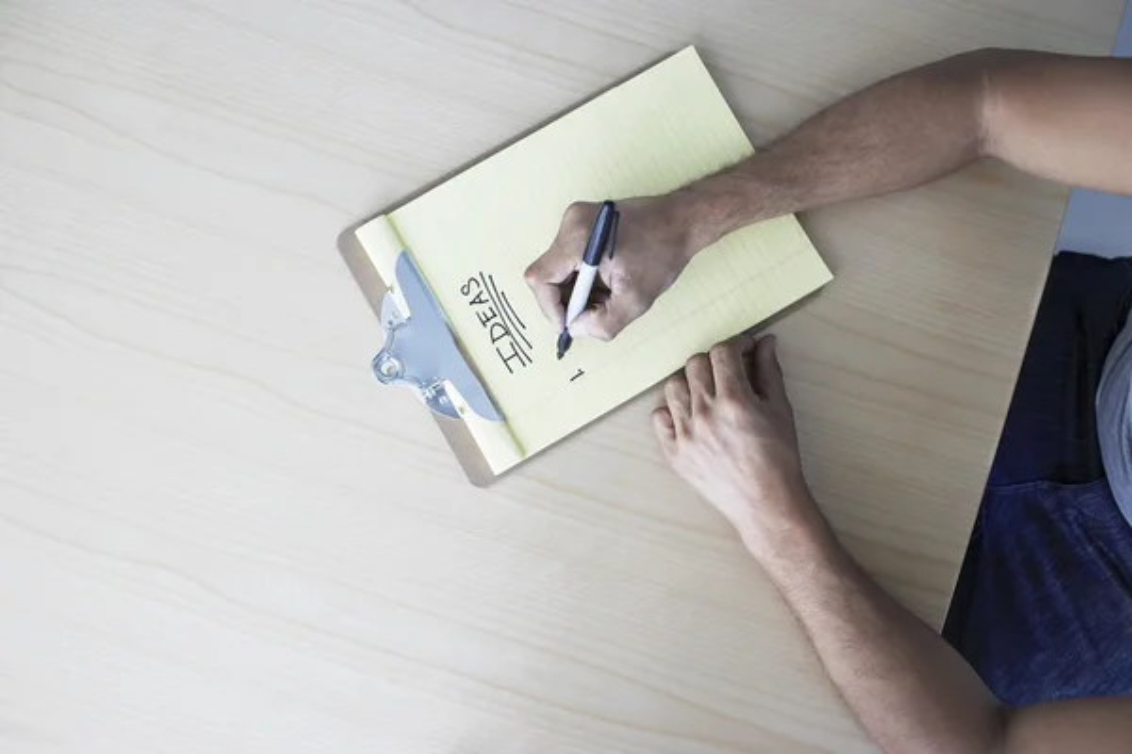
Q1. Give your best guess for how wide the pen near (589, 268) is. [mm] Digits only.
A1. 11

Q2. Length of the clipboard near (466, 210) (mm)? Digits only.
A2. 329

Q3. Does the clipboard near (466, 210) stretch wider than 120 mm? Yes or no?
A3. Yes

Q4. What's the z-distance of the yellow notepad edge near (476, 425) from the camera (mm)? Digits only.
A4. 1123

